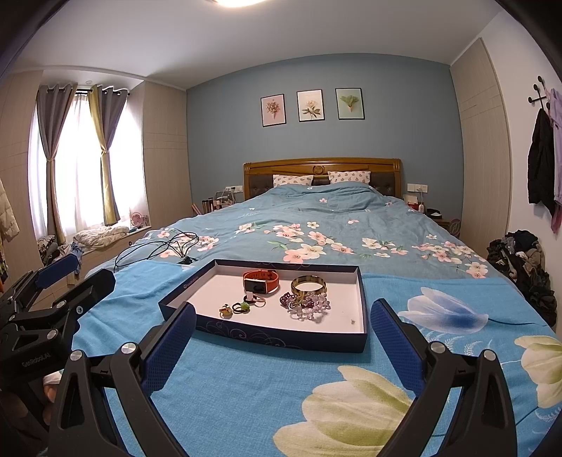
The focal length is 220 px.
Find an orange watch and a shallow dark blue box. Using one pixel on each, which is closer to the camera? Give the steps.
Orange watch: at (260, 281), depth: about 36.2 cm
Shallow dark blue box: at (274, 336), depth: about 24.1 cm
Comparison: 24.1 < 36.2
Closer: shallow dark blue box
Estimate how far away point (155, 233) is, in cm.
113.1
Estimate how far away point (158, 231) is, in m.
1.166
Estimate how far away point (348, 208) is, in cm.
161.3
